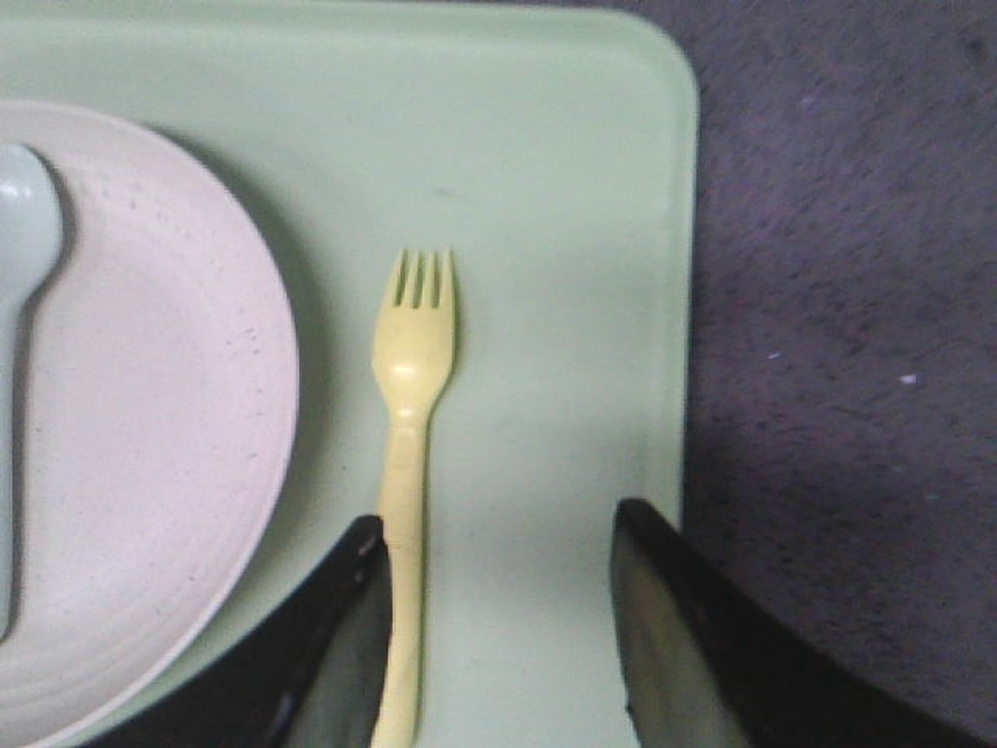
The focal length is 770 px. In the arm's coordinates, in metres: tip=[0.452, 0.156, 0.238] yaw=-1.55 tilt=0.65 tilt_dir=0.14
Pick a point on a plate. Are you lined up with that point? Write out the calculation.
Plate: pixel (161, 390)
Spot straight below the gripper: (547, 575)
Gap right in the picture ≈ -0.122 m
Gap up in the picture ≈ 0.061 m
Picture right, in the arm's axes = (cos(yaw), sin(yaw)) = (cos(-1.55), sin(-1.55)) = (0.021, -1.000)
Picture up, in the arm's axes = (-sin(yaw), cos(yaw)) = (1.000, 0.021)
Move = gap right × picture right + gap up × picture up = -0.122 × (0.021, -1.000) + 0.061 × (1.000, 0.021) = (0.058, 0.123) m
Goal = tip + move = (0.452, 0.156) + (0.058, 0.123) = (0.510, 0.279) m
Distance to move = √(0.058² + 0.123²) = 0.136 m
Lined up (within 0.02 m)? 0.136 ≥ 0.02, so no
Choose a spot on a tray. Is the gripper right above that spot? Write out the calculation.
Tray: pixel (521, 139)
Spot straight below the gripper: (547, 575)
Gap right in the picture ≈ -0.004 m
Gap up in the picture ≈ 0.146 m
Picture right, in the arm's axes = (cos(yaw), sin(yaw)) = (cos(-1.55), sin(-1.55)) = (0.021, -1.000)
Picture up, in the arm's axes = (-sin(yaw), cos(yaw)) = (1.000, 0.021)
Move = gap right × picture right + gap up × picture up = -0.004 × (0.021, -1.000) + 0.146 × (1.000, 0.021) = (0.146, 0.007) m
Goal = tip + move = (0.452, 0.156) + (0.146, 0.007) = (0.598, 0.163) m
Distance to move = √(0.146² + 0.007²) = 0.146 m
Lined up (within 0.02 m)? 0.146 ≥ 0.02, so no
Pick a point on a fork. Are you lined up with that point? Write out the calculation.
Fork: pixel (416, 323)
Spot straight below the gripper: (547, 575)
Gap right in the picture ≈ -0.039 m
Gap up in the picture ≈ 0.080 m
Picture right, in the arm's axes = (cos(yaw), sin(yaw)) = (cos(-1.55), sin(-1.55)) = (0.021, -1.000)
Picture up, in the arm's axes = (-sin(yaw), cos(yaw)) = (1.000, 0.021)
Move = gap right × picture right + gap up × picture up = -0.039 × (0.021, -1.000) + 0.080 × (1.000, 0.021) = (0.079, 0.041) m
Goal = tip + move = (0.452, 0.156) + (0.079, 0.041) = (0.531, 0.197) m
Distance to move = √(0.079² + 0.041²) = 0.089 m
Lined up (within 0.02 m)? 0.089 ≥ 0.02, so no
